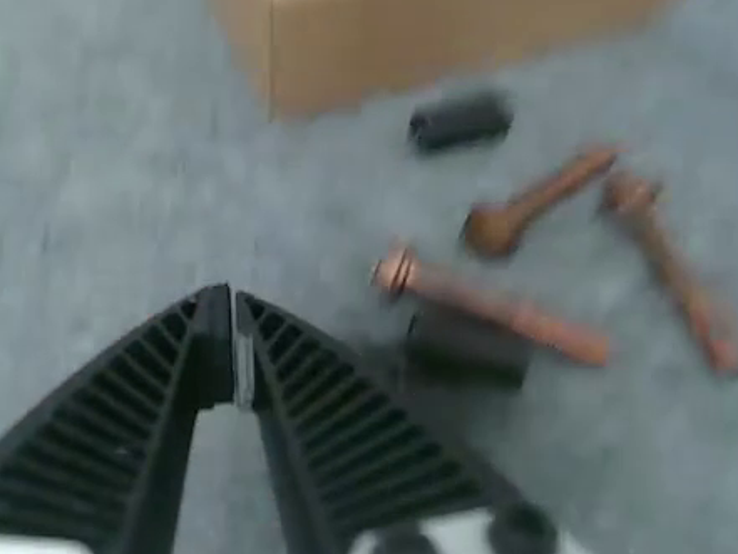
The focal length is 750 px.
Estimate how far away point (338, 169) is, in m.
0.287
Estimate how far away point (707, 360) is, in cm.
23.6
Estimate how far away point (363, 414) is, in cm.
9.3
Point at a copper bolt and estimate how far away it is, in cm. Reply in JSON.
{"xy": [399, 275], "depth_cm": 24.1}
